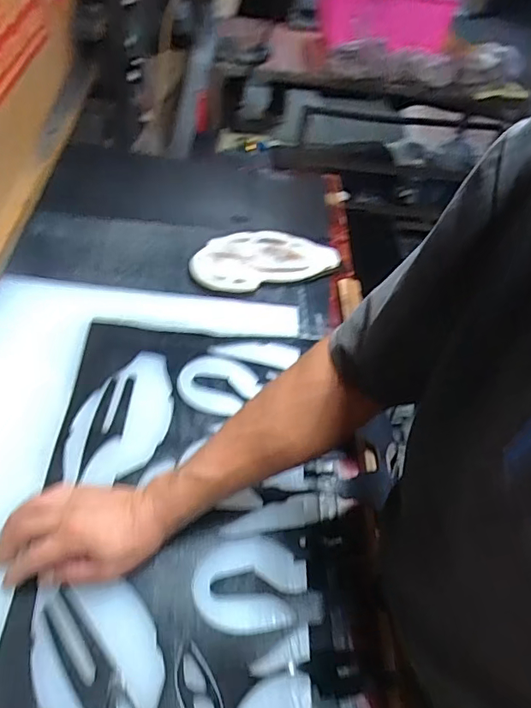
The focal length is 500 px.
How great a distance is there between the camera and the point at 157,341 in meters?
0.68

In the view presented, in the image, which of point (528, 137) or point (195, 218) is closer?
point (528, 137)

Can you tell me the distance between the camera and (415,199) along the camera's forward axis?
2261mm

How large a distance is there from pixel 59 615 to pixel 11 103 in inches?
25.41

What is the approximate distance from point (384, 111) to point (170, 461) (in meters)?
1.85

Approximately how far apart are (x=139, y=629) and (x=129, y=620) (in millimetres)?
12

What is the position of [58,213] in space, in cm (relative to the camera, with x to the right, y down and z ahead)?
(-34.1, -22.8, 84.4)

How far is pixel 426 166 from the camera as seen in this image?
2.23 m

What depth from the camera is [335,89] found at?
6.553 feet

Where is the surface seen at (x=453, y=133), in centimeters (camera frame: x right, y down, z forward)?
(91.0, -105.7, 249.1)

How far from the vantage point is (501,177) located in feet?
0.89

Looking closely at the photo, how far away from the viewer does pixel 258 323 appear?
72.3 cm

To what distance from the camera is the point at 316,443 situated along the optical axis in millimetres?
441

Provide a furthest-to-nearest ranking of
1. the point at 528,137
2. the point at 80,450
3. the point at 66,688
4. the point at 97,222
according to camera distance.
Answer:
the point at 97,222 → the point at 80,450 → the point at 66,688 → the point at 528,137

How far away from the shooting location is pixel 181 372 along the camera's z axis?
0.65 metres

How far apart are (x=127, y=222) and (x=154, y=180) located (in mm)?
173

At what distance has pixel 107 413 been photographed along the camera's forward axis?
59.6 centimetres

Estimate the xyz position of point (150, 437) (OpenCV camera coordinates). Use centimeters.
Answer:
(-13.6, 9.9, 58.3)

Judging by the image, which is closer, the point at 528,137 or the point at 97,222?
the point at 528,137

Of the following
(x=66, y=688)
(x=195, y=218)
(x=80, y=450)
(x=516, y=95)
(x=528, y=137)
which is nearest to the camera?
(x=528, y=137)

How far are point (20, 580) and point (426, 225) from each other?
2202mm

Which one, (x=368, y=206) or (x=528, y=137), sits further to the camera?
(x=368, y=206)

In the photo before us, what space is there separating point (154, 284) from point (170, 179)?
0.35 metres
